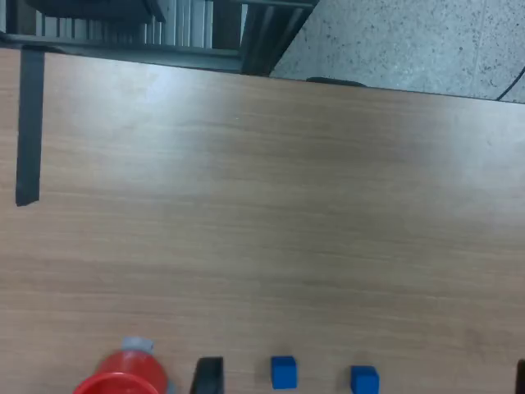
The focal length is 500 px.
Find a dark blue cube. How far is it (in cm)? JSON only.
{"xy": [283, 364], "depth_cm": 54.0}
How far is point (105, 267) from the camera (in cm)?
53.4
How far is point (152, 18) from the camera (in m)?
0.898
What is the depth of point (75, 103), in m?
0.513
